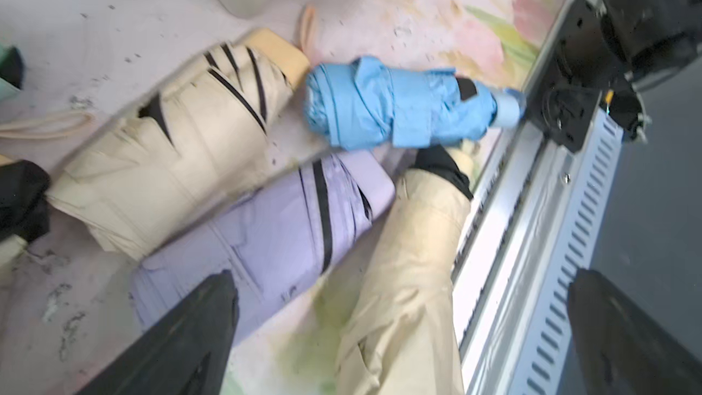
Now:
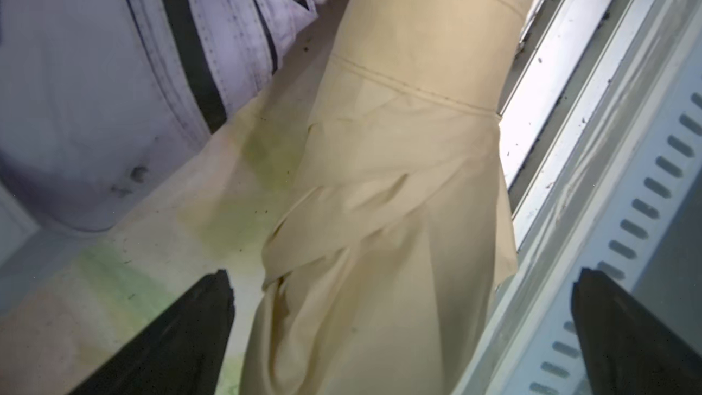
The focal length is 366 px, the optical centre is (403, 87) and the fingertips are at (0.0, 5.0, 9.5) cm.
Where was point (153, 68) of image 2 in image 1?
[313, 238]
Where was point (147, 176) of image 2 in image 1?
[294, 292]
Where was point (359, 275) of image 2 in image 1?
[399, 333]
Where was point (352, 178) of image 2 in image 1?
[396, 290]
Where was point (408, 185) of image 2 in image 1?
[419, 294]
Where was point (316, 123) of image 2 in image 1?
[374, 271]
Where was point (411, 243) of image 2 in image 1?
[420, 319]
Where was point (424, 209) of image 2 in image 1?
[425, 306]
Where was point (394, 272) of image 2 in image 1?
[414, 331]
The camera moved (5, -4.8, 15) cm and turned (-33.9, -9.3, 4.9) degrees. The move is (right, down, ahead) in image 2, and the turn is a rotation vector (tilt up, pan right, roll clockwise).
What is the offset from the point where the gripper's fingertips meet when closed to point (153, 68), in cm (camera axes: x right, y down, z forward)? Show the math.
Same point in image 1: (313, 238)
Lens distortion: small
Without the rotation = (313, 238) rotated by (33.9, 9.3, -4.9) degrees = (382, 16)
Disparity in x = 382 - 153 = 229 px
Pixels from centre = 382 - 403 = -21 px
Depth = (focal length * move right - pixels from centre * move ahead) / disparity = (366 * 5 - (-21) * 15) / 229 = (1830 - (-315)) / 229 = 2145 / 229 = 9.4 cm
Right of the camera = (x - centre x) * depth / focal length = (153 - 403) * 9.4 / 366 = -6.4 cm
Down from the camera = (y - centre y) * depth / focal length = (68 - 87) * 9.4 / 366 = -0.5 cm
From the fingertips = (right, down, depth) - fingertips = (-6.4, -0.5, 9.4) - (0.0, 5.0, 9.5) = (-6.4, -5.5, -0.1) cm
Would the fingertips close on that exact spot? no
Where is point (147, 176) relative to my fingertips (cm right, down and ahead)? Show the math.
Same point in image 1: (294, 292)
Lens distortion: small
Without the rotation = (294, 292) rotated by (33.9, 9.3, -4.9) degrees = (374, 60)
Disparity in x = 374 - 147 = 227 px
Pixels from centre = 374 - 403 = -29 px
Depth = (focal length * move right - pixels from centre * move ahead) / disparity = (366 * 5 - (-29) * 15) / 227 = (1830 - (-435)) / 227 = 2265 / 227 = 10.0 cm
Right of the camera = (x - centre x) * depth / focal length = (147 - 403) * 10.0 / 366 = -7.0 cm
Down from the camera = (y - centre y) * depth / focal length = (176 - 87) * 10.0 / 366 = 2.4 cm
From the fingertips = (right, down, depth) - fingertips = (-7.0, 2.4, 10.0) - (0.0, 5.0, 9.5) = (-7.0, -2.6, 0.5) cm
Would the fingertips close on that exact spot? no
